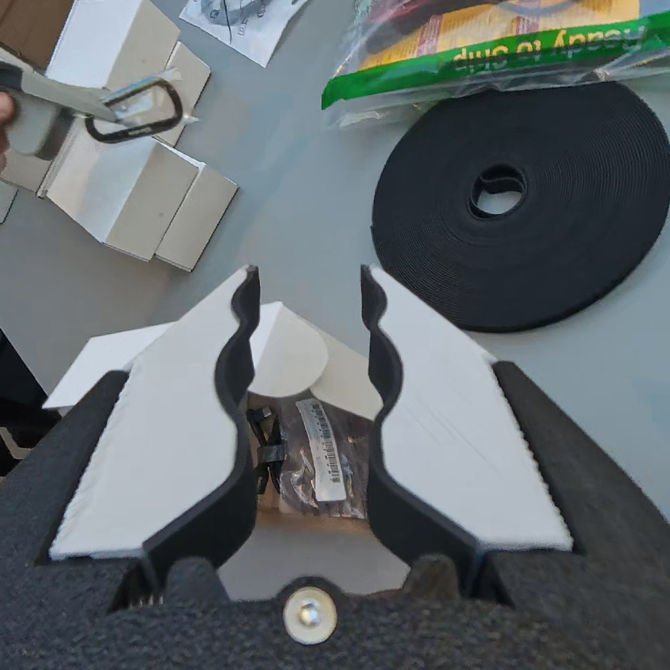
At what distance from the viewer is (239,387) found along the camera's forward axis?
10.5 cm

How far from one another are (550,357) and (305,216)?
0.783ft

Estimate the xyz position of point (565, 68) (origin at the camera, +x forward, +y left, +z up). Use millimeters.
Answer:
(301, -149, 174)

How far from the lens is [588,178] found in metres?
0.29

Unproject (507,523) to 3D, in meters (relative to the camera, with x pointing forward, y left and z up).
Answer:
(0.068, -0.024, -0.026)

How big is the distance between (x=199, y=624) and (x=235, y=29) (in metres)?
0.64

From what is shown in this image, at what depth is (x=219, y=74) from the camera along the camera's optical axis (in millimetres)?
544

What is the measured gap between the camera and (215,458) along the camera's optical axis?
75mm

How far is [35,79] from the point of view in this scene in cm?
31.4

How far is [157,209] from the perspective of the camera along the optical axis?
430 mm

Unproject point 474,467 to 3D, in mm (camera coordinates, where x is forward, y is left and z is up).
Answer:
(76, -22, -21)

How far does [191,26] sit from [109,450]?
68.9cm

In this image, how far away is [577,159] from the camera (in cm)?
29.7

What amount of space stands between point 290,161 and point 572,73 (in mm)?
246

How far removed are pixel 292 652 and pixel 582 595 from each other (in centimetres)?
3.6

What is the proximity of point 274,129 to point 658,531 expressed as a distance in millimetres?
487

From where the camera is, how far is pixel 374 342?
4.19 inches

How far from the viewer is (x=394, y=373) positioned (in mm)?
98
